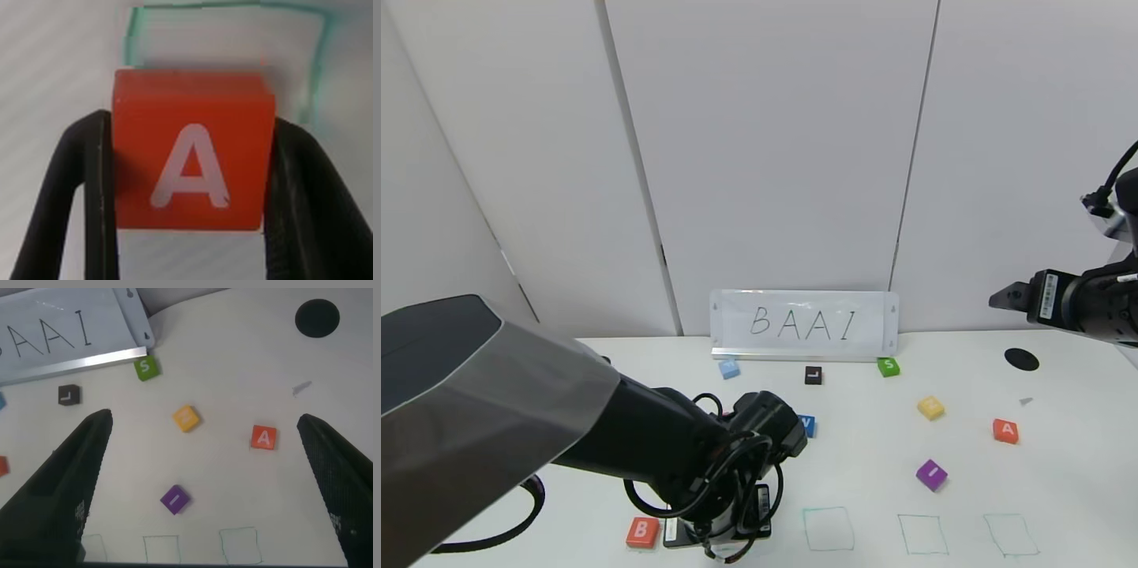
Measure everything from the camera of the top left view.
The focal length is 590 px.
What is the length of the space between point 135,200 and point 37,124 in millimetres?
35

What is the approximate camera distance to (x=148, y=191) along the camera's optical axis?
0.379 ft

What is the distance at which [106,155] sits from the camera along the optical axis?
10.9 cm

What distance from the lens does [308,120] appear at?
13.8 cm

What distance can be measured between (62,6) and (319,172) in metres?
0.062

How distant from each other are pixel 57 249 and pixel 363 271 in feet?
0.154

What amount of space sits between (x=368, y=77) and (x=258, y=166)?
3.7cm

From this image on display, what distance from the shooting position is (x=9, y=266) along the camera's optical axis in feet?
0.499

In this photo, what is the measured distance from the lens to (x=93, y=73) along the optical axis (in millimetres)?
130

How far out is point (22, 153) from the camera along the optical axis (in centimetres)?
13.8

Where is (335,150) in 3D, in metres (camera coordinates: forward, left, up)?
(0.142, -0.035, -0.002)

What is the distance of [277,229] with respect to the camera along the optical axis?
0.105 metres

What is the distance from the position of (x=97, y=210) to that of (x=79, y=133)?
0.024 m

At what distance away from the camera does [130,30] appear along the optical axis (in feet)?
0.415

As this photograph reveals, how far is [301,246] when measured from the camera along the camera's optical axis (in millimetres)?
91

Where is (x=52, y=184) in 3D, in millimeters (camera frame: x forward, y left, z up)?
(104, 24, -8)

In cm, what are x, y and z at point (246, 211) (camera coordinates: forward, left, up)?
(11.8, -1.2, -1.4)

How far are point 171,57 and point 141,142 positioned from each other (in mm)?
26
